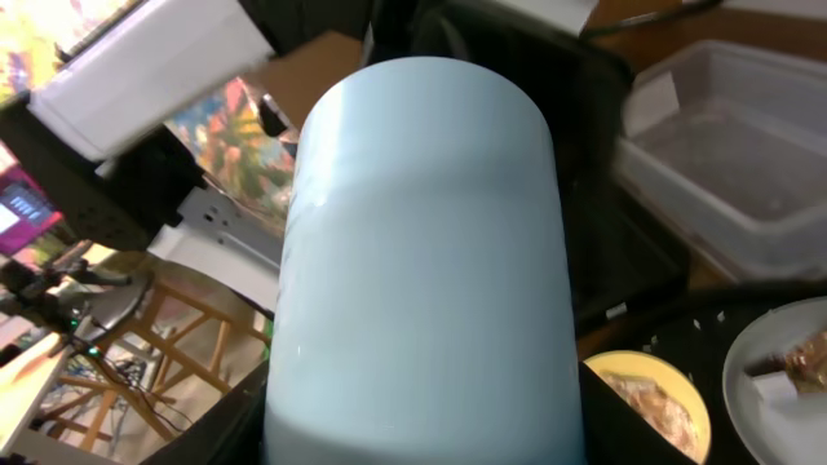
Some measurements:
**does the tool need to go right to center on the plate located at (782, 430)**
Yep.

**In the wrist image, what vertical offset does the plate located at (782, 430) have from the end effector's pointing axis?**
Target offset 21.0 cm down.

